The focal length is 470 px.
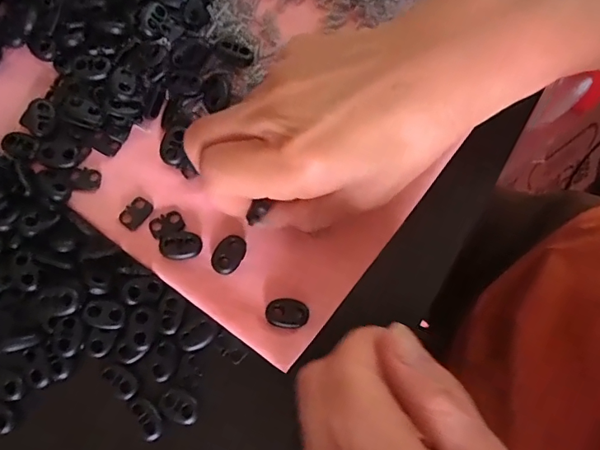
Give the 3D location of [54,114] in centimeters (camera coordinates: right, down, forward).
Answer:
(-13.5, -6.0, 25.5)

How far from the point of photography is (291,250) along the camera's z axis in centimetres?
25.0

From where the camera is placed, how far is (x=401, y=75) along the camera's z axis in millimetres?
189

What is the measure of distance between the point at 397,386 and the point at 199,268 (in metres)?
0.124

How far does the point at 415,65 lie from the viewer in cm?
19.0

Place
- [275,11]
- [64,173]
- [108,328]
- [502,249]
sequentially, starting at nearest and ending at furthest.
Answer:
[108,328] < [64,173] < [275,11] < [502,249]

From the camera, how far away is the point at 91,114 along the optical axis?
0.829ft

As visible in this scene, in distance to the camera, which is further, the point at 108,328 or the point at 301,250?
the point at 301,250

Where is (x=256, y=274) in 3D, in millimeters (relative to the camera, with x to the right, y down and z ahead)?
(-23, 27, 245)

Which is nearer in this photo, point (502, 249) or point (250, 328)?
point (250, 328)

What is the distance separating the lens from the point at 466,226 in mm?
868

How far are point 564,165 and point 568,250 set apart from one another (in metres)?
0.506

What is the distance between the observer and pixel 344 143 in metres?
0.184

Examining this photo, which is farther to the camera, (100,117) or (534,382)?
(534,382)

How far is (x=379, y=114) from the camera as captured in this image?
0.186 meters

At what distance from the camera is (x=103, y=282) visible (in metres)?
0.226

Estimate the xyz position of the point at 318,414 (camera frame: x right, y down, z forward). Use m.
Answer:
(0.006, 0.068, 0.161)

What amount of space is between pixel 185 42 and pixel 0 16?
0.103 metres

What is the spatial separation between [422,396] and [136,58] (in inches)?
8.87

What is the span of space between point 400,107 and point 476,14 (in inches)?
1.96

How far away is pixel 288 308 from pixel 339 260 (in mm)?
38

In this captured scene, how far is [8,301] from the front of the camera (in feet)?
0.754

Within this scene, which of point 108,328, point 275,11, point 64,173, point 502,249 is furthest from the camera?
point 502,249
